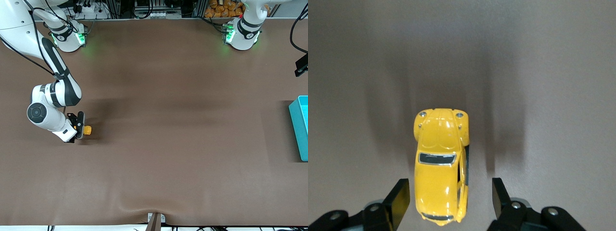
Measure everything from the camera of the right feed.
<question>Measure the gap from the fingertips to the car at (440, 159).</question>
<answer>1.7 in</answer>
